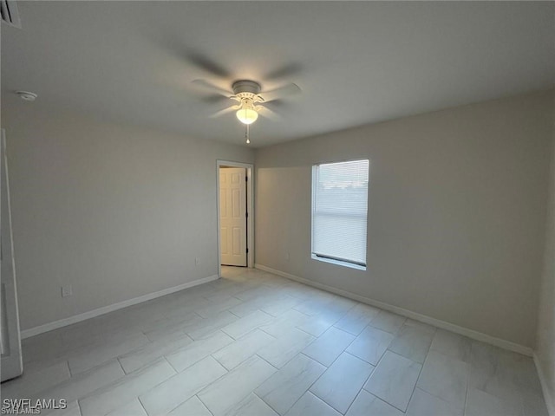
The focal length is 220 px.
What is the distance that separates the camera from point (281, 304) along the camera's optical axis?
3090mm

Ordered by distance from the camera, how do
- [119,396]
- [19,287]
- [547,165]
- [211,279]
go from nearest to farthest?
[119,396]
[547,165]
[19,287]
[211,279]

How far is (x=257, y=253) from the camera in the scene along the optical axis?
4.71m

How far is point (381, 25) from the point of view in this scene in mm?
1235

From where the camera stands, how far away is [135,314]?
2838 millimetres

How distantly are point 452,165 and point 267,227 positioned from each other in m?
3.02

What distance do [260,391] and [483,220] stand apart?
102 inches

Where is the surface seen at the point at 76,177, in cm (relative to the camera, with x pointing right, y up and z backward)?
(-235, 36, -263)

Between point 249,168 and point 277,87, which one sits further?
point 249,168

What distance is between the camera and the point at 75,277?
265 centimetres

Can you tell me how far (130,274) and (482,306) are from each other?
13.7 feet

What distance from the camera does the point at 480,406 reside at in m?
1.58

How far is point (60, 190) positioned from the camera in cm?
253

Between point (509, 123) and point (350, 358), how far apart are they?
2.63 meters

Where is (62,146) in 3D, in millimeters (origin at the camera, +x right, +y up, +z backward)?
(-2427, 688, -2529)

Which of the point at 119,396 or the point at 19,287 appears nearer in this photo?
the point at 119,396

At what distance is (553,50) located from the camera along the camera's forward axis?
1425 millimetres

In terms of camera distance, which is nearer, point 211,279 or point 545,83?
point 545,83

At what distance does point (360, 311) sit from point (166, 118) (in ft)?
11.3

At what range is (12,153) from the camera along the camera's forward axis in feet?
7.39

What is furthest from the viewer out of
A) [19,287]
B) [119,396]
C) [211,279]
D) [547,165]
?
[211,279]

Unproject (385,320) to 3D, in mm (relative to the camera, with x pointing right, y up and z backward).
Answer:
(1293, -1345, -2689)

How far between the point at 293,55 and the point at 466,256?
8.45 feet
